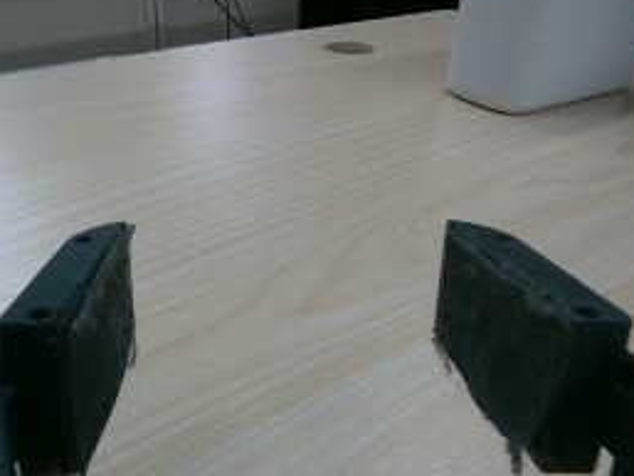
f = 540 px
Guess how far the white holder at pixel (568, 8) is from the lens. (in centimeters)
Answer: approximately 34.0 centimeters
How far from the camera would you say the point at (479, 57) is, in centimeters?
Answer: approximately 36.9 centimeters
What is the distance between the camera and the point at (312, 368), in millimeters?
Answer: approximately 171 millimeters
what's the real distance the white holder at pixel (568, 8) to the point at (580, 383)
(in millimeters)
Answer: approximately 331 millimeters
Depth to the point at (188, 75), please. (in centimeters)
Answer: approximately 41.2 centimeters
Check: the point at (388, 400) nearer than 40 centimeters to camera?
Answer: yes
